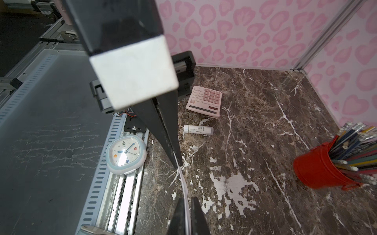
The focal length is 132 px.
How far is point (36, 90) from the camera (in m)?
0.489
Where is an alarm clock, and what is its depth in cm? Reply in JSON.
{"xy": [126, 156], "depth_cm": 36.8}
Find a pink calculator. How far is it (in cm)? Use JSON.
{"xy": [204, 100], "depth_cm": 49.3}
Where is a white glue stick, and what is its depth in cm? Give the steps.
Position in the image: (198, 129)
Edge pixels: (184, 128), (213, 130)
Apparent size = sqrt((213 - 184)^2 + (130 - 128)^2) = 29 px
True size ≈ 9.8 cm
Depth = focal length * true size / apparent size = 132 * 9.8 / 29 = 44.6 cm
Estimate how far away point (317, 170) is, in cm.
34.1
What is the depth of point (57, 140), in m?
0.404
